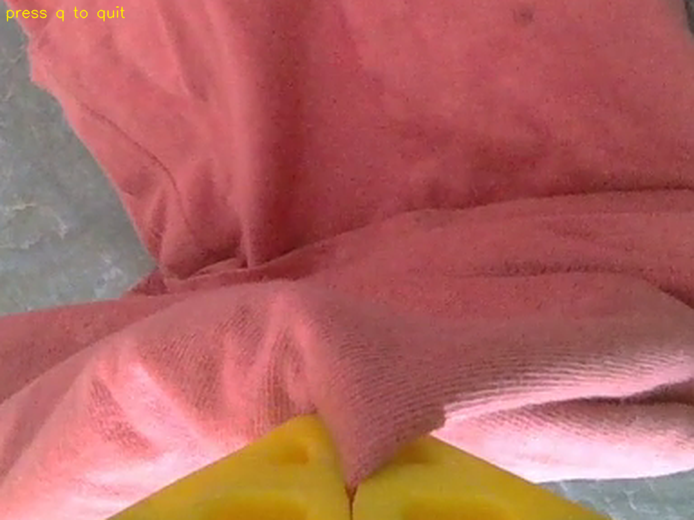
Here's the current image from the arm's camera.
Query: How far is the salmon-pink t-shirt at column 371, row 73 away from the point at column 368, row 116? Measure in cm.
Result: 1.4 cm
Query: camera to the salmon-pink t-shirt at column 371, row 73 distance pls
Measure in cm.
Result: 20.4 cm
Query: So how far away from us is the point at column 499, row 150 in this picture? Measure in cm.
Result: 19.2 cm
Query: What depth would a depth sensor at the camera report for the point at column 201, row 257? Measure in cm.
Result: 28.2 cm
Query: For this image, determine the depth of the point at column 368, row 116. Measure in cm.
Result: 21.1 cm
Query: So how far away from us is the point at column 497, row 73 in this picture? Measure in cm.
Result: 18.2 cm
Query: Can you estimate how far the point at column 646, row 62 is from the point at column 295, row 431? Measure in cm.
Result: 12.5 cm
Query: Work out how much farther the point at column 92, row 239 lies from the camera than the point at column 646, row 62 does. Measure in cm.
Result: 19.2 cm
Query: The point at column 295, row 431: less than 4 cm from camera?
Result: no
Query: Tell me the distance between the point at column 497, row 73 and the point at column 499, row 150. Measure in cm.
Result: 2.2 cm
